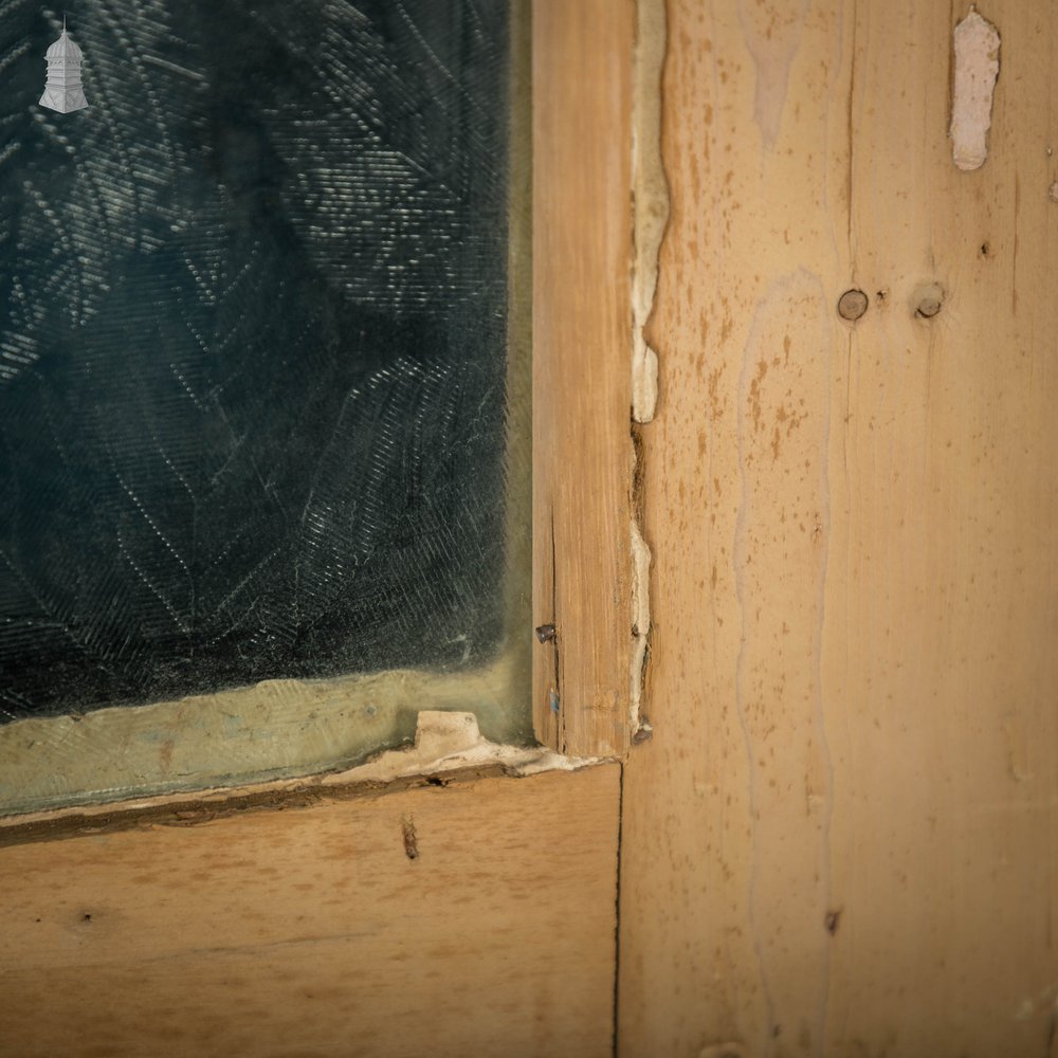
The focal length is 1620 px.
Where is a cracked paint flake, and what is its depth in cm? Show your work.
Pixel: (972, 90)
Opposite edges: (968, 170), (974, 10)
Size in pixels = √((974 − 968)² + (170 − 10)²) = 160 px
Physical size ≈ 2.8 cm
Distance from the camera = focal length × physical size ÷ size in pixels = 1620 × 2.8 ÷ 160 = 28.4 cm
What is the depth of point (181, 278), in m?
0.272
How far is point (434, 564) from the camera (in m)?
0.289
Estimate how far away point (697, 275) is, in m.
0.277
